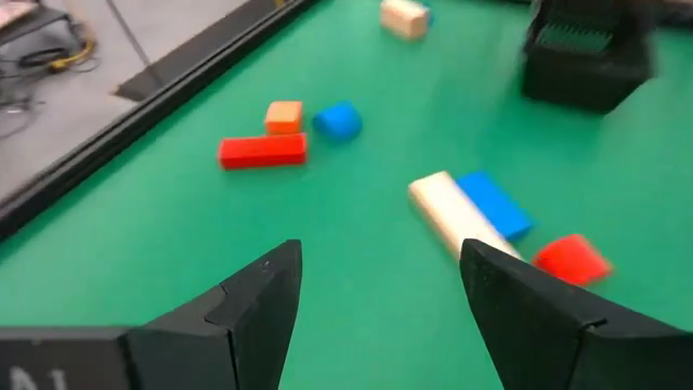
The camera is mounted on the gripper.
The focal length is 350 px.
### Would translating the gripper in the image's +x direction increase its horizontal distance from the red block @ (263, 151)?
Options: No | Yes
Yes

### Is the blue block @ (506, 217) within 100 mm of the gripper's fingertips in a straight line?
Options: Yes | No
No

